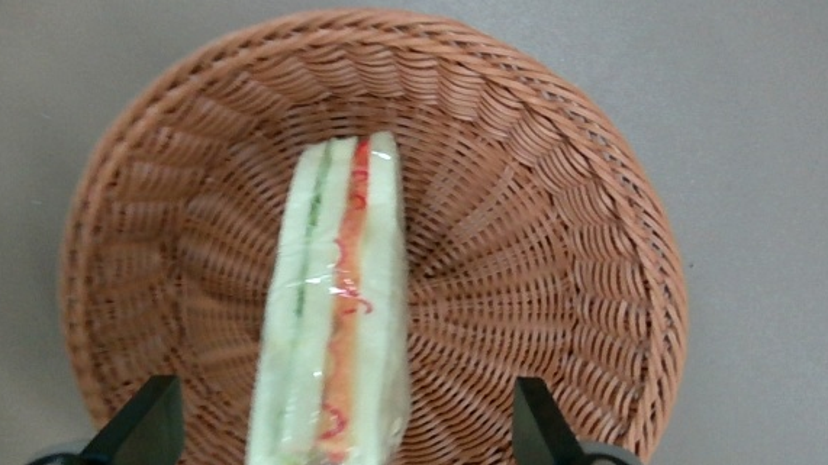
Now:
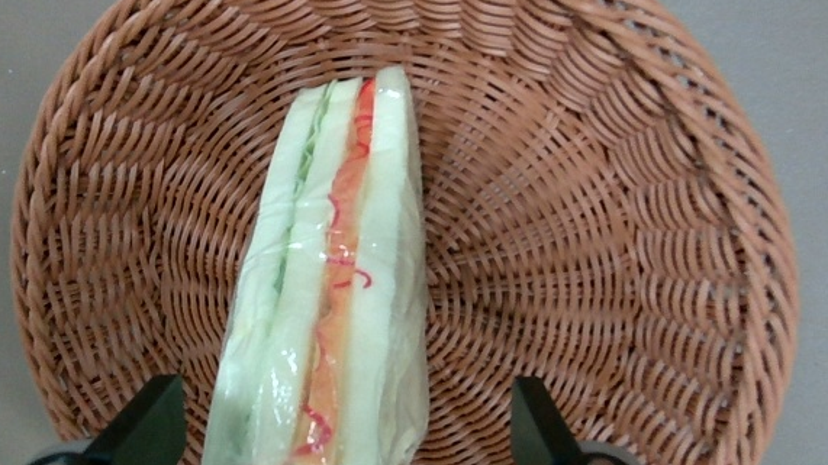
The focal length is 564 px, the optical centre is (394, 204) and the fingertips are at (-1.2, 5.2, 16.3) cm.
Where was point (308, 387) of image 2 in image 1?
[327, 389]
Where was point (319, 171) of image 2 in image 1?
[327, 220]
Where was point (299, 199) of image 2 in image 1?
[312, 242]
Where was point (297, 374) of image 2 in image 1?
[319, 380]
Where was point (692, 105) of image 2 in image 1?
[611, 174]
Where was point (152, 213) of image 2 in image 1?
[174, 241]
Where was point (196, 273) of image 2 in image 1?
[211, 291]
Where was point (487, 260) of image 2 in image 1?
[456, 283]
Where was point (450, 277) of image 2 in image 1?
[426, 297]
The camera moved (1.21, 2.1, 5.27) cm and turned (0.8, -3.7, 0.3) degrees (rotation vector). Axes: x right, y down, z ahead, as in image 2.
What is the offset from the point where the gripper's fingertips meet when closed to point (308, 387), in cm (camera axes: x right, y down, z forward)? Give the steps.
Match in image 1: (327, 389)
Lens distortion: small
Without the rotation = (327, 389) rotated by (-0.8, 3.7, -0.3) degrees = (364, 397)
Parallax in x = 364 − 308 = 56 px
Pixels from centre = 364 − 394 = -30 px
Depth = (focal length × move right − pixels from centre × move ahead) / parallax = (564 × 1.21 − (-30) × 5.27) / 56 = (682.44 − (-158.1)) / 56 = 840.54 / 56 = 15.0 cm
Right of the camera = (x − centre x) × depth / focal length = (308 − 394) × 15.0 / 564 = -2.3 cm
Down from the camera = (y − centre y) × depth / focal length = (387 − 204) × 15.0 / 564 = 4.9 cm
From the fingertips = (right, down, depth) − fingertips = (-2.3, 4.9, 15.0) − (-1.2, 5.2, 16.3) = (-1.1, -0.3, -1.3) cm
Between the fingers? yes
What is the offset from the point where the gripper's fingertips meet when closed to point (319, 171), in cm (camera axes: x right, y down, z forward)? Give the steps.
Match in image 1: (327, 220)
Lens distortion: small
Without the rotation = (327, 220) rotated by (-0.8, 3.7, -0.3) degrees = (364, 228)
Parallax in y = 228 − 171 = 57 px
Pixels from centre = 228 − 204 = 24 px
Depth = (focal length × move down − pixels from centre × move ahead) / parallax = (564 × 2.1 − 24 × 5.27) / 57 = (1184.4 − 126.48) / 57 = 1057.92 / 57 = 18.6 cm
Right of the camera = (x − centre x) × depth / focal length = (319 − 394) × 18.6 / 564 = -2.5 cm
Down from the camera = (y − centre y) × depth / focal length = (171 − 204) × 18.6 / 564 = -1.1 cm
From the fingertips = (right, down, depth) − fingertips = (-2.5, -1.1, 18.6) − (-1.2, 5.2, 16.3) = (-1.3, -6.3, 2.3) cm
Between the fingers? no
